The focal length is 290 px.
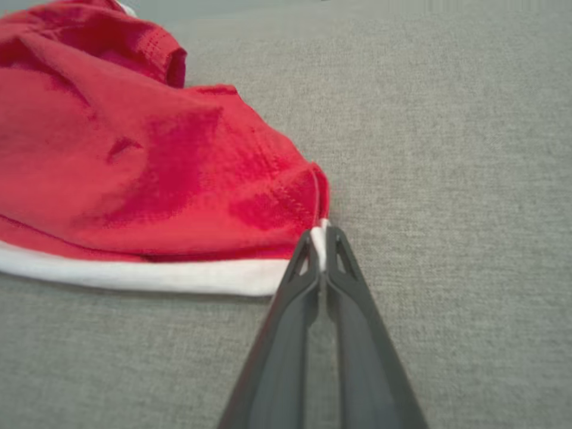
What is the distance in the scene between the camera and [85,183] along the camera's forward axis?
4.95 inches

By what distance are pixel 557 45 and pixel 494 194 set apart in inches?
5.39

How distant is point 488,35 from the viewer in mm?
180

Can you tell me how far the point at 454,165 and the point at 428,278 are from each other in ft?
0.18

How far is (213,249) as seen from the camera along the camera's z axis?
11.4 cm

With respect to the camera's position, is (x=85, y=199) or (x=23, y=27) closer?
(x=85, y=199)

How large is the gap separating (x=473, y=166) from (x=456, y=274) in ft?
0.17

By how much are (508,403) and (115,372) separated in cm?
12.7

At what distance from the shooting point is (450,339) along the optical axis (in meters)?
0.09

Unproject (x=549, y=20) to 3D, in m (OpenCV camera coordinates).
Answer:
(0.183, -0.136, 0.182)

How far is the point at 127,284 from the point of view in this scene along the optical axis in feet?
0.39

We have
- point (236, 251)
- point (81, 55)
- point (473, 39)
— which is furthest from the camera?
point (473, 39)

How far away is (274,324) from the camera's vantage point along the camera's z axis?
0.07 metres

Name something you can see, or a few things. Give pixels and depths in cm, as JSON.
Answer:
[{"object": "garment", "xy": [108, 155], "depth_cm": 12.9}]

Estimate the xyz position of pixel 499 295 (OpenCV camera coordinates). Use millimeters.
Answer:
(71, 27, 91)

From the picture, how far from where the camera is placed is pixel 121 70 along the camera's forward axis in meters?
0.14

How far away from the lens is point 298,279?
0.08 metres
